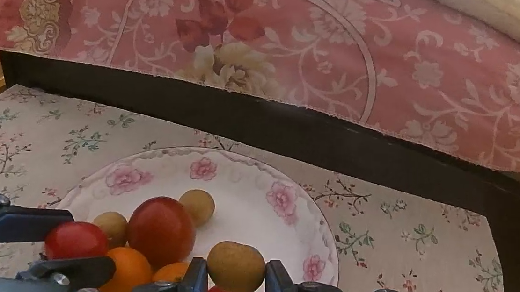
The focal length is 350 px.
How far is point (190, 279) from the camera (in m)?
0.12
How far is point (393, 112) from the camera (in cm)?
24.5
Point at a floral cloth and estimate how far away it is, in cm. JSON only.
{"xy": [53, 133], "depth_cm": 32.2}
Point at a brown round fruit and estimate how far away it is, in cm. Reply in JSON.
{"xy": [237, 267], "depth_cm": 13.5}
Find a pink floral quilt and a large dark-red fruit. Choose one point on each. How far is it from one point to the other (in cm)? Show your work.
Pink floral quilt: at (278, 21), depth ≈ 25.4 cm
Large dark-red fruit: at (162, 231), depth ≈ 19.7 cm
Offset in the image plane ≈ 17.5 cm
Depth offset = 25.4 - 19.7 = 5.7 cm
Distance = √(offset in the image plane² + depth offset²) = √(17.5² + 5.7²) = 18.4 cm
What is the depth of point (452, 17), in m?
0.21
